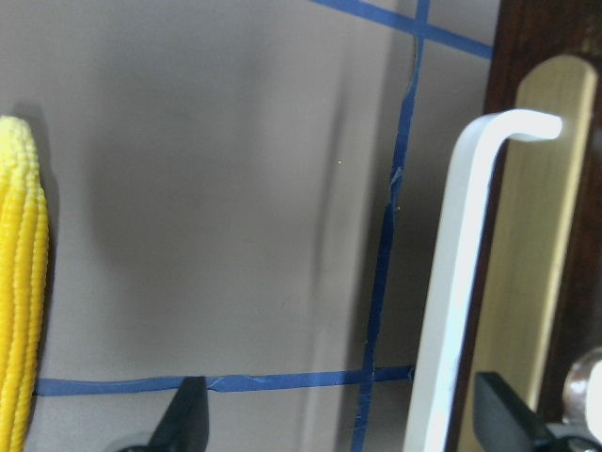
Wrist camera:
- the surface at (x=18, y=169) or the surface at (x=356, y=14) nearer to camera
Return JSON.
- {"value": "surface at (x=18, y=169)"}
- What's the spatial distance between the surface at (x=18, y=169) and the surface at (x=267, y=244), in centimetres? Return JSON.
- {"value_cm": 13.8}
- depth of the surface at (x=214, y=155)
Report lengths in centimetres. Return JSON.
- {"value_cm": 25.9}
